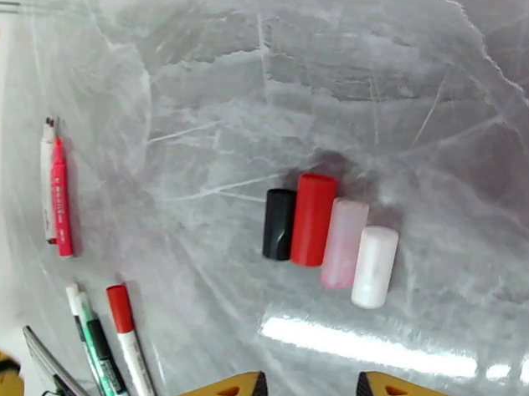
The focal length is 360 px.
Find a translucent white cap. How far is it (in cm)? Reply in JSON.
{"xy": [378, 245], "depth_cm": 13.8}
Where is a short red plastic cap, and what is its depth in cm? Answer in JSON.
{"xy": [117, 294], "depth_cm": 24.4}
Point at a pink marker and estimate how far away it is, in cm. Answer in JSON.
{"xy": [59, 175], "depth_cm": 27.8}
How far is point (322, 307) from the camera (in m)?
0.168
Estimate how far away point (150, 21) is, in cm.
20.1
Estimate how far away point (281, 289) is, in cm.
17.8
